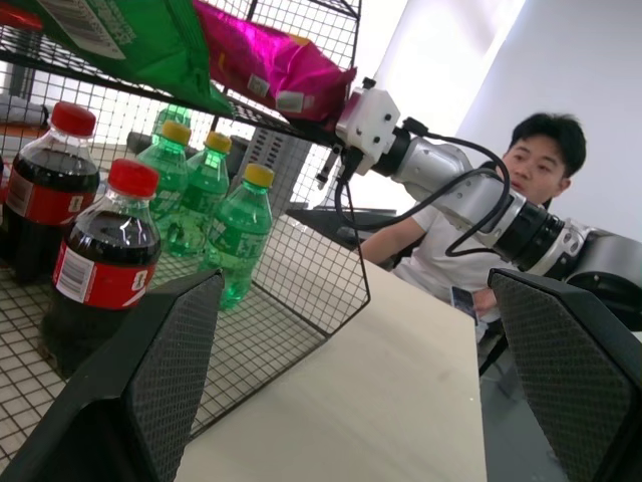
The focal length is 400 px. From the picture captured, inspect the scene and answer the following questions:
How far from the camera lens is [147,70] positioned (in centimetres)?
18.6

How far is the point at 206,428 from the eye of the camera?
0.283m

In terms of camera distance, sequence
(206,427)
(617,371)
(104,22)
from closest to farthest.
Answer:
(617,371) < (104,22) < (206,427)

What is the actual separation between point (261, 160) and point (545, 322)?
620 millimetres

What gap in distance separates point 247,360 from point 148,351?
32.4 cm

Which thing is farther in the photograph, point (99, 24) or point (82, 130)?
point (82, 130)

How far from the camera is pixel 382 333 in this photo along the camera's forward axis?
1.775 ft

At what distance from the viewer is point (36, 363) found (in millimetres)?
277

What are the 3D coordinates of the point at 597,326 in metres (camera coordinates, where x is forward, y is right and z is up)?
(0.069, 0.049, -0.015)

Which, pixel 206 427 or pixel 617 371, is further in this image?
pixel 206 427

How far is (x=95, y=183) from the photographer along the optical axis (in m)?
0.331

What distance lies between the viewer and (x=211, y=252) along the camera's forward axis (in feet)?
1.312

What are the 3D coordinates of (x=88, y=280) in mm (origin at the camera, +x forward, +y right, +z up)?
(253, -149, -25)

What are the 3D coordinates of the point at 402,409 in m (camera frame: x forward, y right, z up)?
(0.405, 0.085, -0.173)

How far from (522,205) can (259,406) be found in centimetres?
29.1

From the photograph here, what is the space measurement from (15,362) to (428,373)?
422 millimetres

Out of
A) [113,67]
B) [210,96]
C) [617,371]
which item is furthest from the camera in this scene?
[210,96]

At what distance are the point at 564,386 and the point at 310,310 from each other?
1.447 ft

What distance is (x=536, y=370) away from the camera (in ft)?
0.273

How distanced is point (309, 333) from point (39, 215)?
0.942ft

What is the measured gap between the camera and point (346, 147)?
1.101ft

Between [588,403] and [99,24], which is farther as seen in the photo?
[99,24]

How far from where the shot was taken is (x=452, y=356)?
568 millimetres
